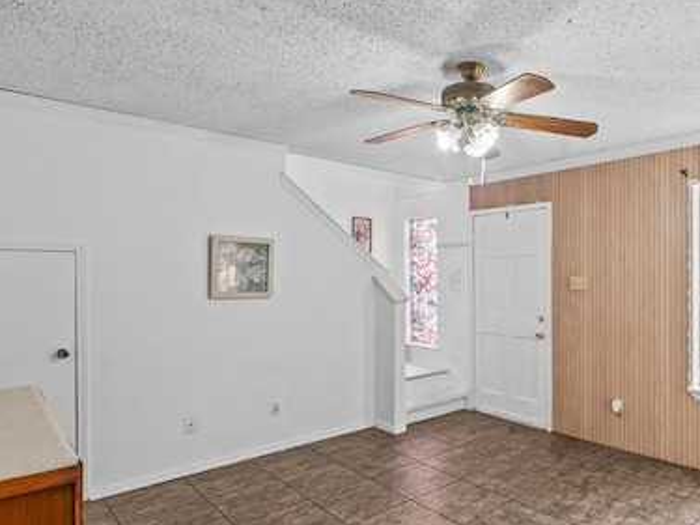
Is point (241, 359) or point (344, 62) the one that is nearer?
point (344, 62)

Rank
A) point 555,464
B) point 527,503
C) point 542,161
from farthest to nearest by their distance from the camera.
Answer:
1. point 542,161
2. point 555,464
3. point 527,503

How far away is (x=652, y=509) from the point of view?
2838 millimetres

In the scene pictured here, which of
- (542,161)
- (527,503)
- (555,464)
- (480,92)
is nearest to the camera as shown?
(480,92)

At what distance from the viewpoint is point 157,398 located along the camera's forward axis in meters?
3.90

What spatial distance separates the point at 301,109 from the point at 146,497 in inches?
110

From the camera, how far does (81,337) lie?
366 centimetres

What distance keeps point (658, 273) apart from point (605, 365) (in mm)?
920

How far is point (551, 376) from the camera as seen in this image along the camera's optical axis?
4.46 metres

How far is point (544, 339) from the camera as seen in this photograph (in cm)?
453

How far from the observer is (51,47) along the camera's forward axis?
2.80 meters

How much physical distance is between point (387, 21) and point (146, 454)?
3.31 meters

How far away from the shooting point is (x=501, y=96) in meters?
2.17

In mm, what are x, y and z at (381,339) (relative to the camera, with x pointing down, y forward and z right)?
(734, 4819, 346)

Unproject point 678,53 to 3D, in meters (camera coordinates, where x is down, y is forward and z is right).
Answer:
(-1.03, 2.21, 1.61)

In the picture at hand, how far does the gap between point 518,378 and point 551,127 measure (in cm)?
305

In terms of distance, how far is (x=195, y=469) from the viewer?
402 cm

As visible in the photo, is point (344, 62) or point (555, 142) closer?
point (344, 62)

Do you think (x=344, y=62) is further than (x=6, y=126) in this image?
No

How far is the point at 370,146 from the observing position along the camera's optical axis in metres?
4.29

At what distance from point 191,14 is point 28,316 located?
7.40 ft

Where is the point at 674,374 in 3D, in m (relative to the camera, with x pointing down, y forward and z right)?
(0.87, 3.48, 2.54)

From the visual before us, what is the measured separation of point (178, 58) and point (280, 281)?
206 cm
